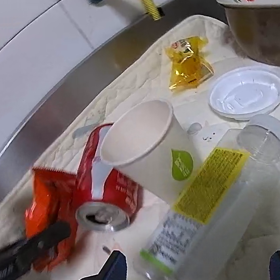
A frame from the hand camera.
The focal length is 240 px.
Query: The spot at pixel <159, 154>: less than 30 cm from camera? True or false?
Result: true
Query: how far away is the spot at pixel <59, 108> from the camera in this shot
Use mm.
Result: 351
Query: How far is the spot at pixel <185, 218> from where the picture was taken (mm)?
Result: 149
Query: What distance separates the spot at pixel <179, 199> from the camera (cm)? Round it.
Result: 17
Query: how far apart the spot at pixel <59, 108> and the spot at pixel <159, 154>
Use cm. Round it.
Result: 23
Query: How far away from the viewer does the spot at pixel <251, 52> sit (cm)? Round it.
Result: 32
